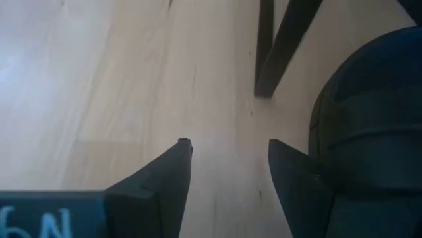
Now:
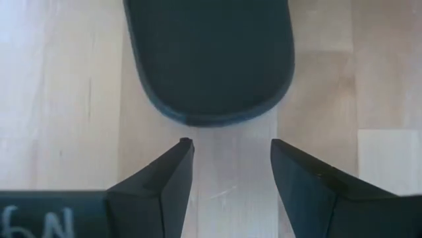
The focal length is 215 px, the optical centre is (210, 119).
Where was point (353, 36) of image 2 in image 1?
out of view
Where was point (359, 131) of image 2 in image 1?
out of view
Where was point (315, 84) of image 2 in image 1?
out of view
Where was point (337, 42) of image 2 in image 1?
out of view
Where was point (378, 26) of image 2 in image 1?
out of view
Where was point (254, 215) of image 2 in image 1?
out of view
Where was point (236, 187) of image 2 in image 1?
out of view
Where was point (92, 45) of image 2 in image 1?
out of view
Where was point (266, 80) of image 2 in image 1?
out of view
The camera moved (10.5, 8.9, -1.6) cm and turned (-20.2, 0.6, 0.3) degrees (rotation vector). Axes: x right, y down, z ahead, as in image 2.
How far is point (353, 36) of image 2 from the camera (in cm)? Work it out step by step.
In image 1: out of view, so can't triangulate
Estimated depth ≈ 13.7 cm
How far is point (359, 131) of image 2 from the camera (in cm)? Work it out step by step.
In image 1: out of view, so can't triangulate
Estimated depth ≈ 13.2 cm
